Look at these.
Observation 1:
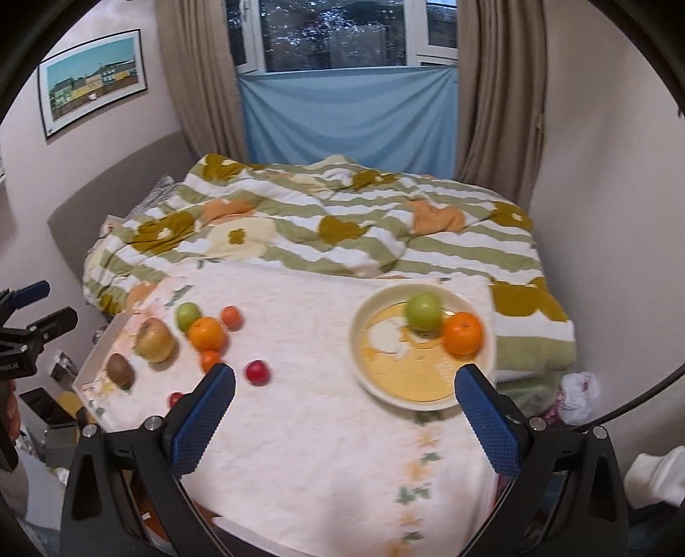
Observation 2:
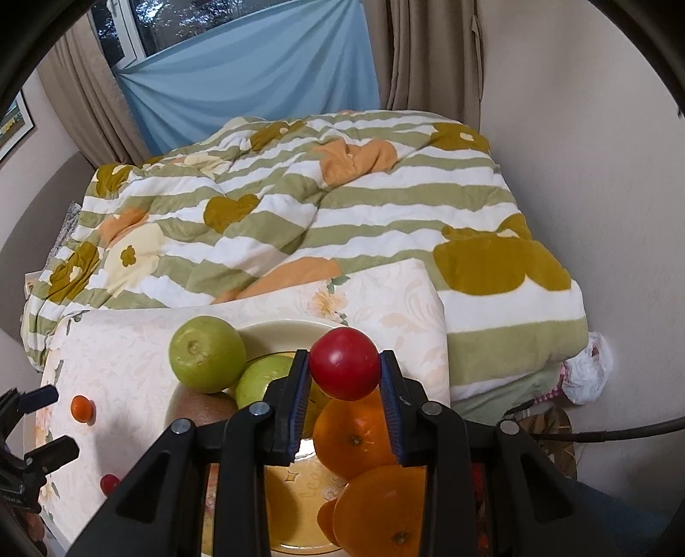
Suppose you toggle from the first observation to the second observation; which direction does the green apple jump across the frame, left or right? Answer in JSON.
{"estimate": "left"}
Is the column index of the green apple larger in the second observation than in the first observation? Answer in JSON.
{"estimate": "no"}
